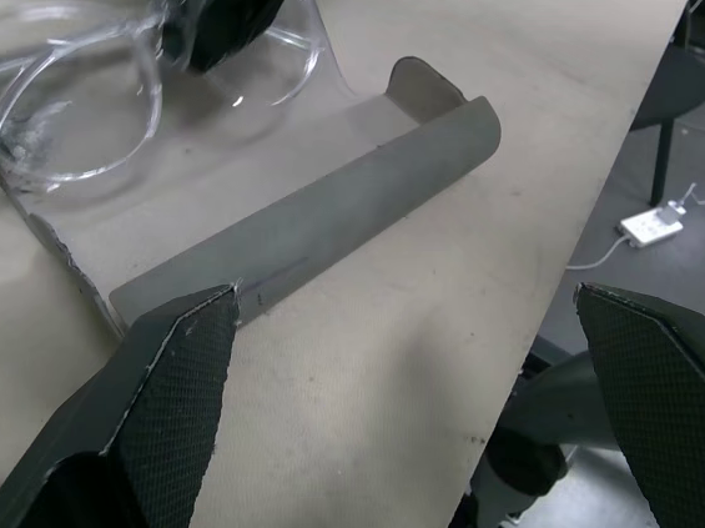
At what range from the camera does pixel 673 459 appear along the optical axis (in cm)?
6.8

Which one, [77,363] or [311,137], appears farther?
[311,137]

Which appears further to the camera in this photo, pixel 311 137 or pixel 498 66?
pixel 498 66

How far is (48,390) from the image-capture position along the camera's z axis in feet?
0.428

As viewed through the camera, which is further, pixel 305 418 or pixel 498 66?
pixel 498 66

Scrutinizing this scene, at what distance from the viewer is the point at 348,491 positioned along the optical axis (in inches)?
4.82

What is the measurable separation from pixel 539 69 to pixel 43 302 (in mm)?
271

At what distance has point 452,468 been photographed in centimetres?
12.9

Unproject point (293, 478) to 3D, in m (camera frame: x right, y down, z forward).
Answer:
(-0.015, 0.054, 0.123)

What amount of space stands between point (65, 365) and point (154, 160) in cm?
8.7

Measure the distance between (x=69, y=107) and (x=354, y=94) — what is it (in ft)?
0.402

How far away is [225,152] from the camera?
19.7 cm

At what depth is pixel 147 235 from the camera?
0.166 metres

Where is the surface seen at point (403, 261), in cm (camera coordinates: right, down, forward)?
(1.8, -0.1, 17.3)

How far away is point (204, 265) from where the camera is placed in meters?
0.124

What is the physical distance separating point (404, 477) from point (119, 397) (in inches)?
3.40

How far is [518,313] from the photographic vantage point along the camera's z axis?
0.164 metres

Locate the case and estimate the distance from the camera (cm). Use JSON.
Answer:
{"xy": [303, 231], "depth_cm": 13.7}
